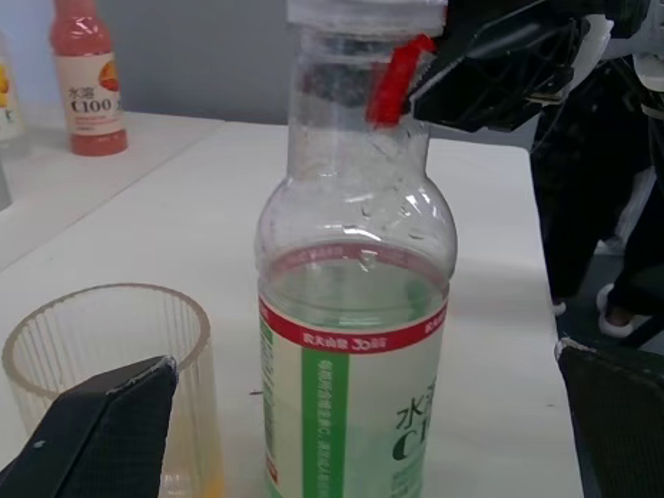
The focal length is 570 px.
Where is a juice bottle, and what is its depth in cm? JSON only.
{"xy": [82, 43], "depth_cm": 58.7}
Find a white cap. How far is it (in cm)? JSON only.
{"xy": [378, 3], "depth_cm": 13.2}
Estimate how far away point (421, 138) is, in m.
0.15
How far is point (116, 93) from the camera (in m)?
0.63
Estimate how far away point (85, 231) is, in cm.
47.3
